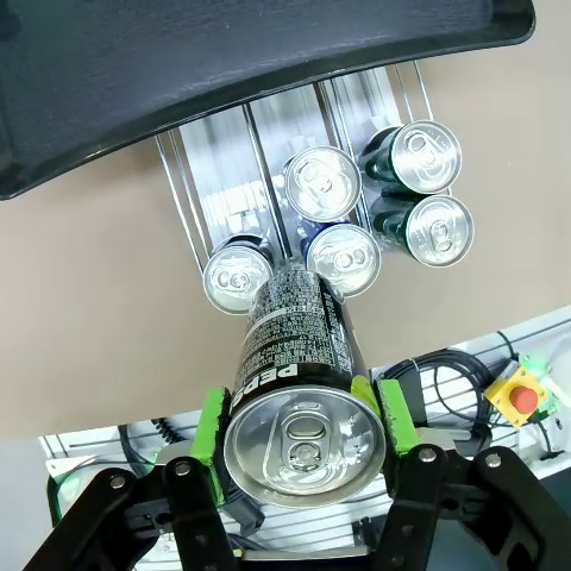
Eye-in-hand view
Operator: i need the depth for the tray at pixel column 79, row 80
A) 25.0 cm
B) 52.4 cm
Robot: A) 25.0 cm
Operator: i need the depth for the can at pixel column 322, row 177
A) 7.2 cm
B) 17.8 cm
C) 11.3 cm
D) 28.1 cm
Robot: D) 28.1 cm
Operator: Find the true width of the can at pixel column 322, row 177.
A) 13.2 cm
B) 5.1 cm
C) 8.2 cm
D) 21.3 cm
Robot: B) 5.1 cm
